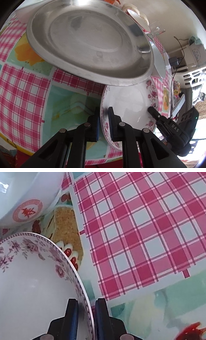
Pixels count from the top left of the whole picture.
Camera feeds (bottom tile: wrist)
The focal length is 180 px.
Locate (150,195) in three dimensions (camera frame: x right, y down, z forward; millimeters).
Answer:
(38, -47, 132)

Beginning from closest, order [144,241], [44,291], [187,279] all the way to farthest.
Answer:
1. [187,279]
2. [144,241]
3. [44,291]

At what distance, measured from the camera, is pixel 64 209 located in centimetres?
17.3

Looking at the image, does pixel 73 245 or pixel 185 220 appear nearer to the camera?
pixel 185 220

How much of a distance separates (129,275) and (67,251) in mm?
61

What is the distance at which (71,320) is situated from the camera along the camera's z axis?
95 mm

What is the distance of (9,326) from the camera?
0.158 m

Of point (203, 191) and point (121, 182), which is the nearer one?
point (203, 191)

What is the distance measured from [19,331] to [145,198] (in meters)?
0.166

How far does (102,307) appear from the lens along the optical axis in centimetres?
10.4

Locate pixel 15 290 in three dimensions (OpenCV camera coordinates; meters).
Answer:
(-0.086, 0.035, 0.162)

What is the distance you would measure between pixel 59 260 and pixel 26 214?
0.161 feet

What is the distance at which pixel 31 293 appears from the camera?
15.2 centimetres

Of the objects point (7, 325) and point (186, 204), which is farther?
point (7, 325)

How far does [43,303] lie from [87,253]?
57 millimetres

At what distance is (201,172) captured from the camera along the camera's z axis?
11.6 cm

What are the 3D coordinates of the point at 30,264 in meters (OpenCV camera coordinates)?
(-0.064, 0.007, 0.152)

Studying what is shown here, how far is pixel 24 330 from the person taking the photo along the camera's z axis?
14.8cm

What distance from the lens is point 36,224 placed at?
0.618ft

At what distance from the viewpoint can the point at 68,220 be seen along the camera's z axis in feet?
0.544

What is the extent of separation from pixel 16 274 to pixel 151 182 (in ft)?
0.489

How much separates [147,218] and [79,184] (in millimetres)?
85

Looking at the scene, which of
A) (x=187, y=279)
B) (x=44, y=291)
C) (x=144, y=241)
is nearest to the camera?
(x=187, y=279)
